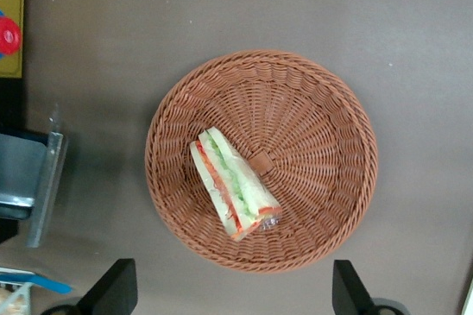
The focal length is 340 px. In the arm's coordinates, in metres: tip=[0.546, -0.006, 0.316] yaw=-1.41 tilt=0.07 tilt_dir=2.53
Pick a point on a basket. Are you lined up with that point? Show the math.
Basket: at (329, 118)
Going straight down, the gripper lands at: (262, 148)
Gap right in the image ≈ 0.089 m
Gap up in the image ≈ 0.038 m
Image right, in the arm's axes = (cos(yaw), sin(yaw)) = (cos(-1.41), sin(-1.41)) = (0.160, -0.987)
Image up, in the arm's axes = (-sin(yaw), cos(yaw)) = (0.987, 0.160)
Move = gap right × image right + gap up × image up = 0.089 × (0.160, -0.987) + 0.038 × (0.987, 0.160) = (0.052, -0.082) m
New position = tip + move = (0.546, -0.006) + (0.052, -0.082) = (0.598, -0.088) m
Distance to move = √(0.052² + (-0.082)²) = 0.097 m
Lined up (within 0.02 m)? 0.097 ≥ 0.02, so no
